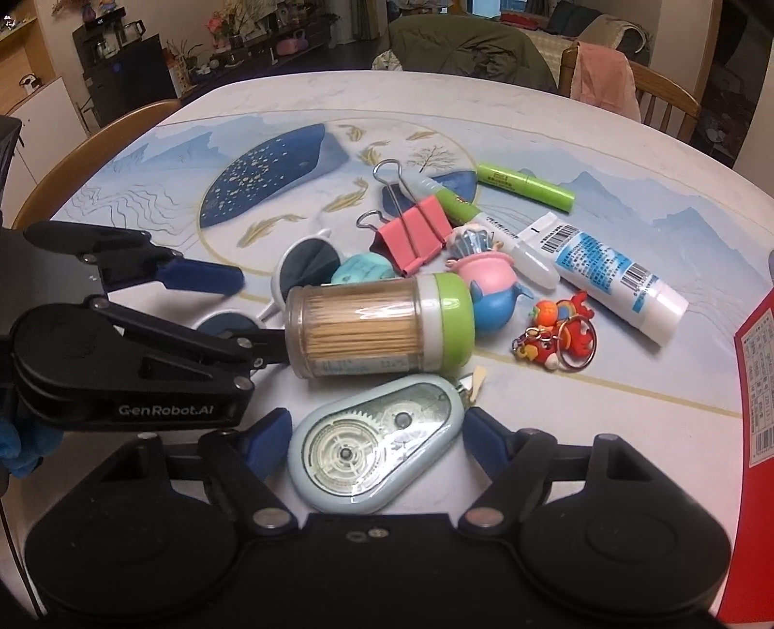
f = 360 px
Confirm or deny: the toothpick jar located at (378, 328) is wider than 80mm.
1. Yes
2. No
2.
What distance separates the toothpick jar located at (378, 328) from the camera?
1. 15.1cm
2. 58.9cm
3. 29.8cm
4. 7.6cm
1.
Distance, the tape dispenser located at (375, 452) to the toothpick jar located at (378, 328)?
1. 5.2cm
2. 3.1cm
1.
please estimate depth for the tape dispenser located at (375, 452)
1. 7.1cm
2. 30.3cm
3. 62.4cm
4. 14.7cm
4.
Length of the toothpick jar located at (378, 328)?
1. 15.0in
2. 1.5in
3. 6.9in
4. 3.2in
4.
